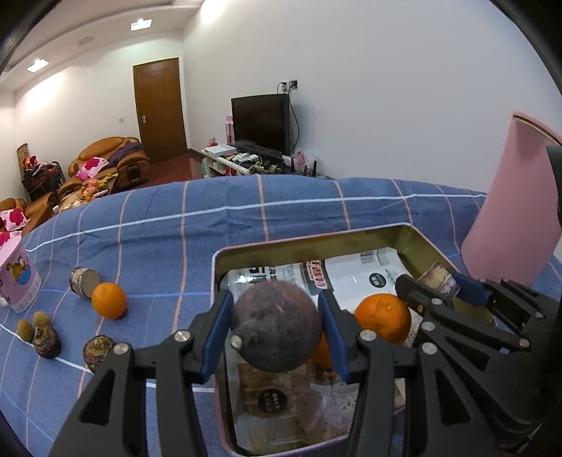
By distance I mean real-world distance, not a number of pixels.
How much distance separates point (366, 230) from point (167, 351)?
0.623ft

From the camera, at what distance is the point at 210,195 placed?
0.232m

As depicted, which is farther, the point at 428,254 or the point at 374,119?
the point at 374,119

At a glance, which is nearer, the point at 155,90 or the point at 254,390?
the point at 254,390

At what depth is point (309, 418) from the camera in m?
0.103

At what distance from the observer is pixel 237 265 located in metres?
0.188

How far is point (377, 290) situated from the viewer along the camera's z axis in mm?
186

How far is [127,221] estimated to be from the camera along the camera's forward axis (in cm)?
21.9

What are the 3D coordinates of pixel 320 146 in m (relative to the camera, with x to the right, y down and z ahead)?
(0.306, -0.627, 1.321)

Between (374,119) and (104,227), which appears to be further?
(374,119)

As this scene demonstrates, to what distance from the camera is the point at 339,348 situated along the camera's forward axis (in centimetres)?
7.2

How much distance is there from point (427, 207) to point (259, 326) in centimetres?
26.8

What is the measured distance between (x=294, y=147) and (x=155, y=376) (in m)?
1.641

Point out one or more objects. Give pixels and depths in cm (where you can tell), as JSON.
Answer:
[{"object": "round dark purple fruit", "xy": [278, 327], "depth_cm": 8.9}, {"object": "metal tray", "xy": [316, 239], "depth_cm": 18.9}, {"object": "pink cartoon cup", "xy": [19, 281]}]

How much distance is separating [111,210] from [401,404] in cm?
36.2

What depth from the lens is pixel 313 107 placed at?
1215mm

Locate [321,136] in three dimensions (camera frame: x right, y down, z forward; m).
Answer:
(0.308, -0.680, 1.281)

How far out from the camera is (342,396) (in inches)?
4.45
